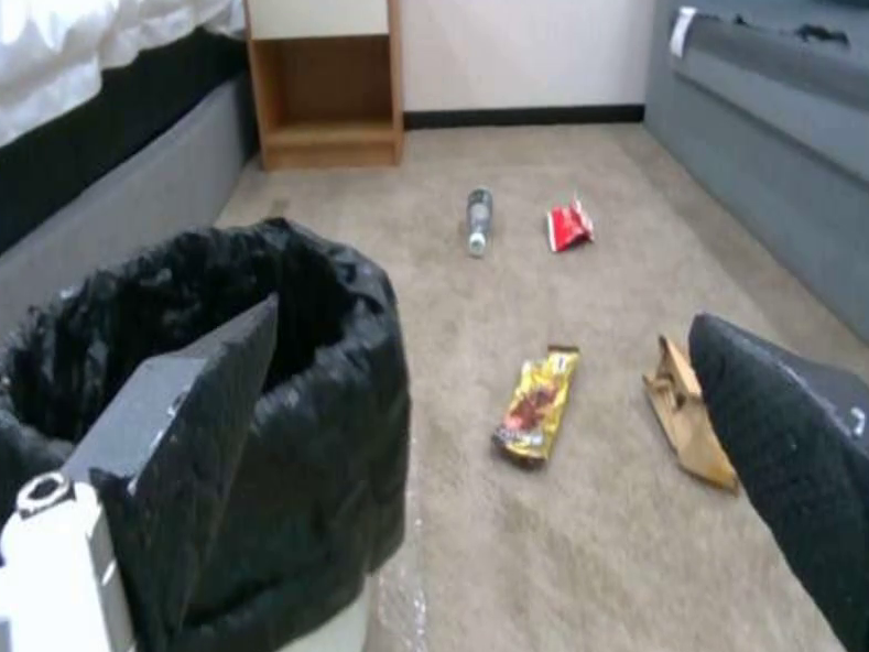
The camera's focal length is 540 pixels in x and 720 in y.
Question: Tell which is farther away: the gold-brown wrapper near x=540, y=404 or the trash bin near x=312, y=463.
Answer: The gold-brown wrapper.

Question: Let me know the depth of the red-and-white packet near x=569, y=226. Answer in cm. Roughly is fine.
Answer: 115 cm.

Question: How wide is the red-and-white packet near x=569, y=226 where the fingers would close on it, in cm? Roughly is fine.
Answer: 9 cm.

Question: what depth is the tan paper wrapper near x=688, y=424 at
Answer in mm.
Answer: 671 mm.

